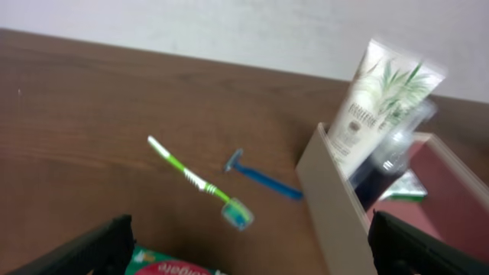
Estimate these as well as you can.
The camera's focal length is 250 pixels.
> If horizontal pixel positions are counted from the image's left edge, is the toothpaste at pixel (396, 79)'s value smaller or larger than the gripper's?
Larger
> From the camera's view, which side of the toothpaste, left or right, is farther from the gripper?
Right
